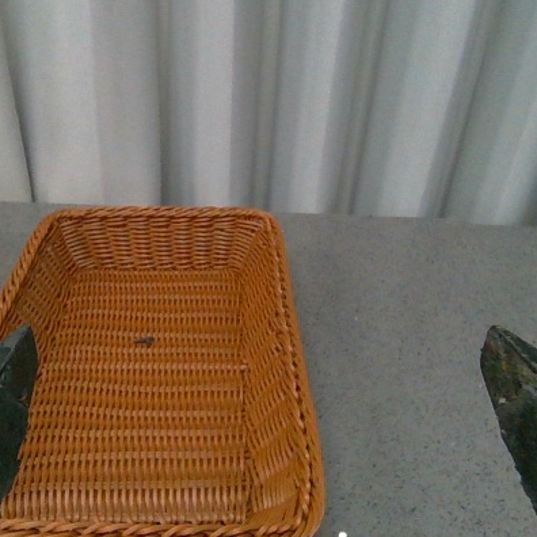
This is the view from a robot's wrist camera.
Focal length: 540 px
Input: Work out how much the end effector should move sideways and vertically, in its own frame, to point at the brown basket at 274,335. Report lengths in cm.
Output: Right 4.7cm, then down 22.4cm
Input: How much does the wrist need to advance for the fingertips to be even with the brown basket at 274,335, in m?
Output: Approx. 0.247m
